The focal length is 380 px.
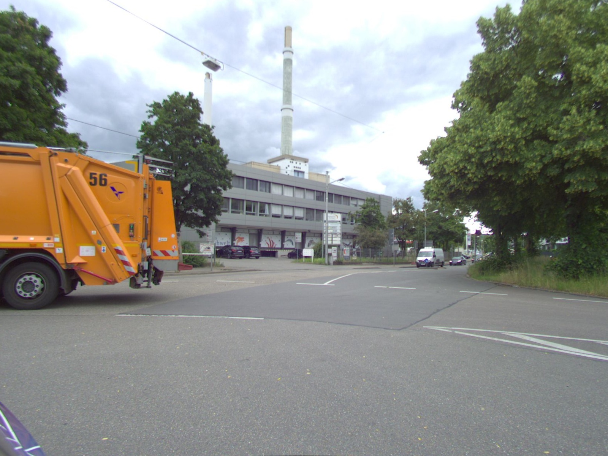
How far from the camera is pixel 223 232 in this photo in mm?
53683

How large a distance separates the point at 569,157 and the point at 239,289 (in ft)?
41.8

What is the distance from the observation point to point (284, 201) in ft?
191

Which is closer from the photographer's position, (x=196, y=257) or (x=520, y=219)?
(x=196, y=257)

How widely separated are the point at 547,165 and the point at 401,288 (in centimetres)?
779

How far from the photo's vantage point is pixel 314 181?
6391 centimetres

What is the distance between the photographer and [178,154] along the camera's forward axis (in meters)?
23.7

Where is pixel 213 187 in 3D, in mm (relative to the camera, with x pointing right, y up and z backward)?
(-6070, 2638, -25284)

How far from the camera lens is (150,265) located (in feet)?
28.2

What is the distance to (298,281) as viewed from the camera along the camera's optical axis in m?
16.2

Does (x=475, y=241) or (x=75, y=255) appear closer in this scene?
(x=75, y=255)

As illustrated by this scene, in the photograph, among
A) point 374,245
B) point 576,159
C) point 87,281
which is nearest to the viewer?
point 87,281

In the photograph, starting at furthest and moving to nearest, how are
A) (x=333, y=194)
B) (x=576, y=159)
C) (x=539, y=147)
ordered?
(x=333, y=194)
(x=539, y=147)
(x=576, y=159)

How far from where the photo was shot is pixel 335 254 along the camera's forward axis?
39.2 metres

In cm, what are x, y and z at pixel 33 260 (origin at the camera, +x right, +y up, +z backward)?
(-595, -69, -830)

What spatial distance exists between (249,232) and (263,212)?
3651 mm

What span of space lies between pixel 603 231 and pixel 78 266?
19.0 m

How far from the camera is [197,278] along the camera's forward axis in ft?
54.8

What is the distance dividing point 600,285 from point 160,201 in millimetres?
15262

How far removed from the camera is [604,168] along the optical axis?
1403 centimetres

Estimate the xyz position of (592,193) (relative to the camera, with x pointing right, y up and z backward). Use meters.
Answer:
(10.71, 1.25, -14.13)

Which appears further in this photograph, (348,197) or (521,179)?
(348,197)

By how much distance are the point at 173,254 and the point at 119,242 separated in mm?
1256
